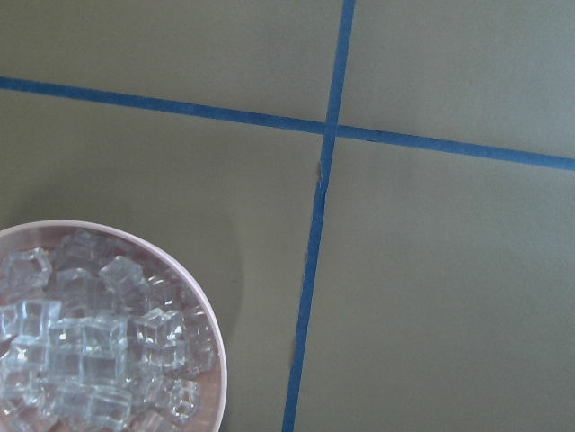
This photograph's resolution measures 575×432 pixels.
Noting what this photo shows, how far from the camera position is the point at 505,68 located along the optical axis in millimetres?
354

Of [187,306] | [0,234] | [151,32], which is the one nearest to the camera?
[0,234]

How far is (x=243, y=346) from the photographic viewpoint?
14.00 inches

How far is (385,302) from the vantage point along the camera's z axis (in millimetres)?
358

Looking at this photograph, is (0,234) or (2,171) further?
(2,171)

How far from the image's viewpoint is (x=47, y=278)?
296mm

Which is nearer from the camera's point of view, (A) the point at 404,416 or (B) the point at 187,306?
(B) the point at 187,306

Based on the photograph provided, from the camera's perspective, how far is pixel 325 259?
0.356 metres

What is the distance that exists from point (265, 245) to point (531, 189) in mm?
235

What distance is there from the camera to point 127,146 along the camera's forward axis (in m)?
0.348

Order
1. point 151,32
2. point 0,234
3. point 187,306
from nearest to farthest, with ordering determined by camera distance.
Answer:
point 0,234, point 187,306, point 151,32

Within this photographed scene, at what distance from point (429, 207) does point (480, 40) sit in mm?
149

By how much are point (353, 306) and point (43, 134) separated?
0.981 feet

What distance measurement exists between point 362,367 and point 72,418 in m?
0.229

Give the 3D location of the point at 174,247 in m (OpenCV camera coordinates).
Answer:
(-0.096, 0.028, 0.352)

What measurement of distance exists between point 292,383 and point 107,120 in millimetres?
273

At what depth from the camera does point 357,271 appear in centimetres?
35.7

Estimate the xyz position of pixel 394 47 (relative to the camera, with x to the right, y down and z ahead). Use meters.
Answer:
(0.090, -0.141, 0.351)

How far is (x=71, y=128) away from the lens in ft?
1.138

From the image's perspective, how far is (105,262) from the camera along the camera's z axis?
292 mm

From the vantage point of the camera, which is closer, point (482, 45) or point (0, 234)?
point (0, 234)

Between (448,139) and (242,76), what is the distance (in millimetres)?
183

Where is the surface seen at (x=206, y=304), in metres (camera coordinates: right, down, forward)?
(-0.051, 0.056, 0.257)
